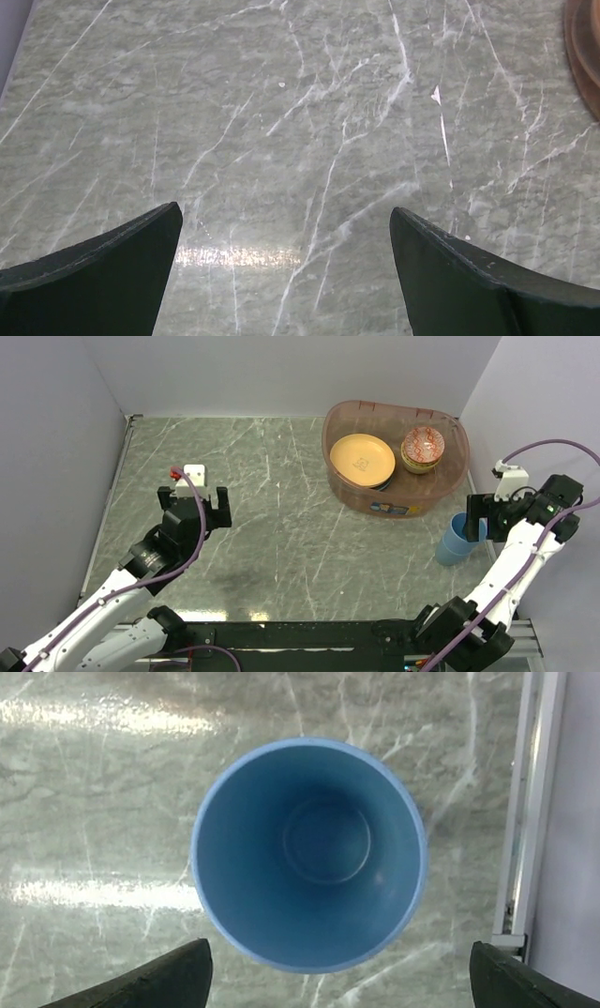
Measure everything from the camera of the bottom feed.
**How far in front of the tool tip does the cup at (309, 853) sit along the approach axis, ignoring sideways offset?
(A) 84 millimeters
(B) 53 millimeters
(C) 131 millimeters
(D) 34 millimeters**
C

